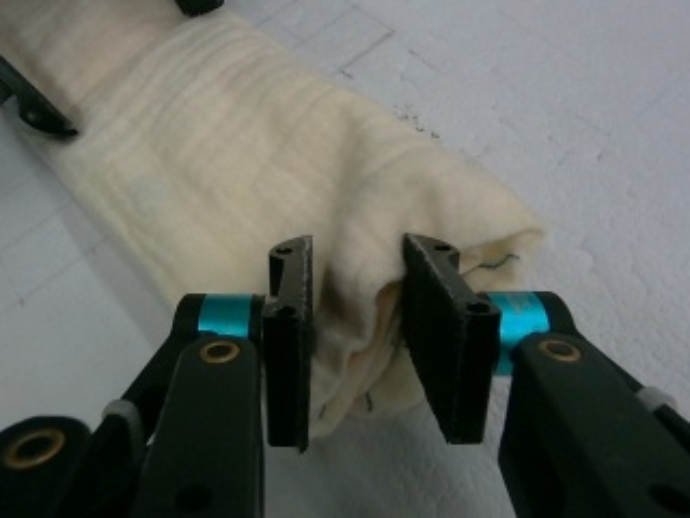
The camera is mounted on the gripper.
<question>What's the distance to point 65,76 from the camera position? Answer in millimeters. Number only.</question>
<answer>142</answer>
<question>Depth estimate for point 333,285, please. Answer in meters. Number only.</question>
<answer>0.093</answer>
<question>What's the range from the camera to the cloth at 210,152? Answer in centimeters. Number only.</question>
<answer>11.7</answer>
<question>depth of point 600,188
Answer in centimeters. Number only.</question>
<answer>12.7</answer>
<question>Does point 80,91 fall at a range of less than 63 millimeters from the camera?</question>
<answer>No.</answer>
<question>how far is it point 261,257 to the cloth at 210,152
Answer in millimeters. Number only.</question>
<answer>34</answer>
